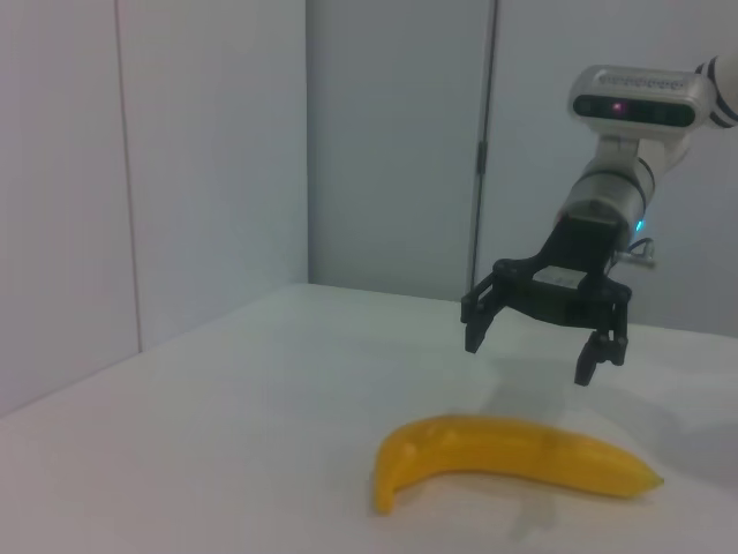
What is the depth value of the banana near (506,456) (m)? No need to be exact. -> 0.50 m.
How long would a straight line from the banana near (506,456) to the surface at (348,82) be (m)? No need to be exact. -> 0.63 m.
Depth to the surface at (348,82), please. (Unit: m) No need to be exact. -> 0.97 m.
Tell me how far into the scene the surface at (27,413) sits, measured from the camera. (Unit: m) No need to be exact. -> 0.59 m.
How far does the surface at (280,95) lie from the point of view of this shot (m)? No need to be exact. -> 0.92 m.
Compare the surface at (175,195) with the surface at (59,92): which one is closer to the camera? -> The surface at (59,92).
Which is the far one, the surface at (590,30) or the surface at (532,436)? -> The surface at (590,30).
